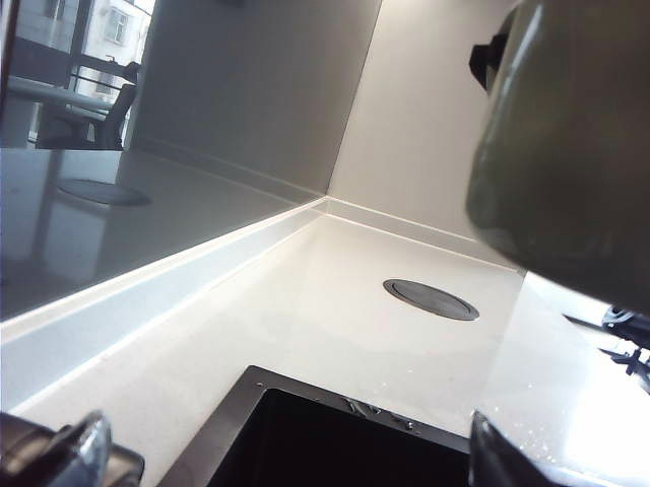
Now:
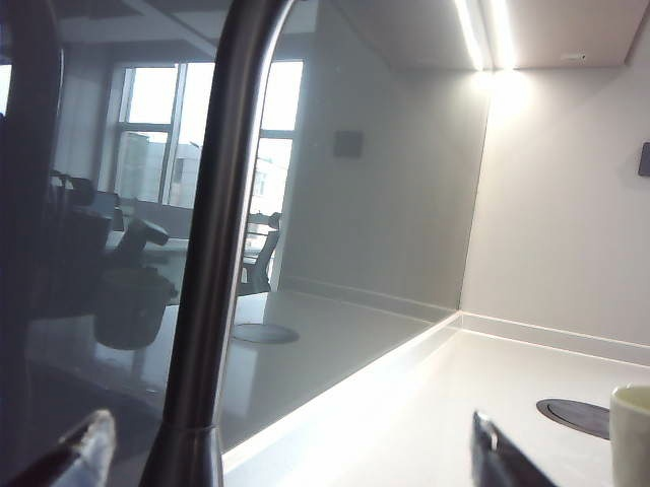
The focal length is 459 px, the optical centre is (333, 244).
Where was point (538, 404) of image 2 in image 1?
[385, 283]
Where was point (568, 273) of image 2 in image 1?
[430, 170]
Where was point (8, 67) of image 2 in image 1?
out of view
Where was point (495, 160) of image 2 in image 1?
[383, 43]
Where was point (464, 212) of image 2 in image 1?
[345, 94]
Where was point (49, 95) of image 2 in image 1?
out of view
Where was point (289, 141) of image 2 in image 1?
out of view
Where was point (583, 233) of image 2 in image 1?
[450, 134]
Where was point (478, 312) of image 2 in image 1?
[344, 199]
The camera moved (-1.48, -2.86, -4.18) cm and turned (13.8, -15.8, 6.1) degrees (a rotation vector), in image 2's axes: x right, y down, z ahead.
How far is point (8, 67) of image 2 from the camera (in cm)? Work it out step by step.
Same point in image 1: out of view, so can't triangulate
Depth ≈ 19.6 cm
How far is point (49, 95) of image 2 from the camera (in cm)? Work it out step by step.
Same point in image 1: out of view, so can't triangulate
Depth ≈ 21.4 cm
